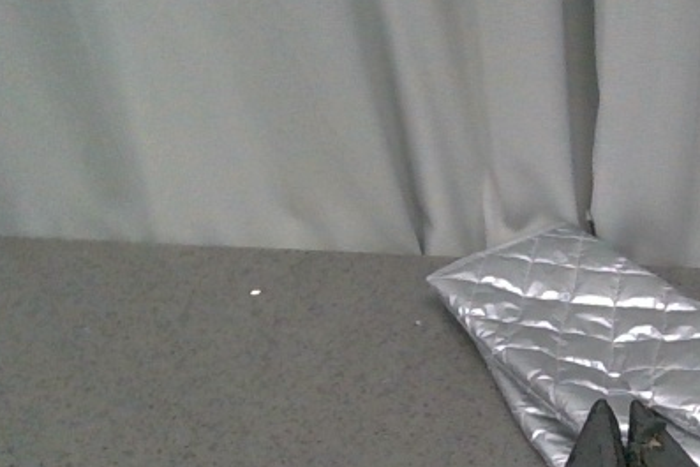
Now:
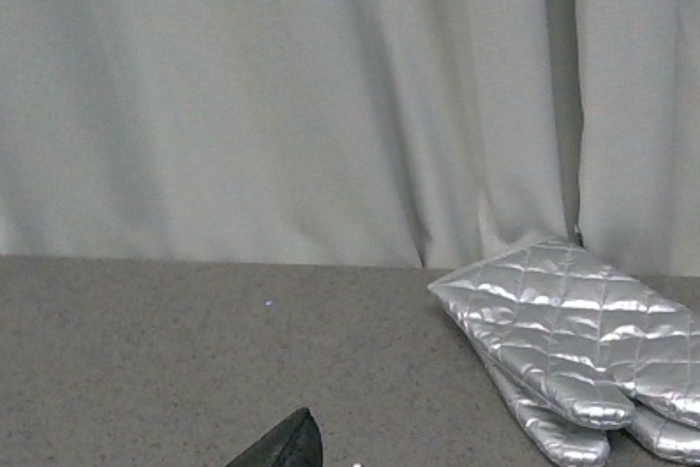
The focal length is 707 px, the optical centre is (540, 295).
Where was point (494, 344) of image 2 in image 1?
[498, 345]
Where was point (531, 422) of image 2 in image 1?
[538, 433]
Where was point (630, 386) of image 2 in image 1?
[647, 396]
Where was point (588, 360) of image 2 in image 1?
[600, 364]
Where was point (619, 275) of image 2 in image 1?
[634, 268]
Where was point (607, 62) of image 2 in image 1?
[627, 35]
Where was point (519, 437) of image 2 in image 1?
[524, 449]
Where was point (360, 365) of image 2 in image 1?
[353, 364]
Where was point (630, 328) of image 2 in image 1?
[646, 329]
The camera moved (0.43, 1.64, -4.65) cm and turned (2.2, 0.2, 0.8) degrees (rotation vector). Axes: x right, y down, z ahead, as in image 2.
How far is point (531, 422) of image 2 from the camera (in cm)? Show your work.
In image 1: (538, 433)
Lens distortion: small
Corrected for the turn = (538, 433) rotated by (-2.2, -0.2, -0.8) degrees = (538, 461)
Parallax in y = 461 - 422 = 39 px
Pixels from centre = 461 - 295 = 166 px
Depth = (focal length × move down - pixels from centre × move ahead) / parallax = (707 × 1.64 - 166 × (-4.65)) / 39 = (1159.48 - (-771.9)) / 39 = 1931.38 / 39 = 49.5 cm
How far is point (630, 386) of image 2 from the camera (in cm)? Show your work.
In image 1: (647, 396)
Lens distortion: small
Corrected for the turn = (647, 396) rotated by (-2.2, -0.2, -0.8) degrees = (647, 422)
Parallax in y = 422 - 386 = 36 px
Pixels from centre = 422 - 295 = 127 px
Depth = (focal length × move down - pixels from centre × move ahead) / parallax = (707 × 1.64 - 127 × (-4.65)) / 36 = (1159.48 - (-590.55)) / 36 = 1750.03 / 36 = 48.6 cm
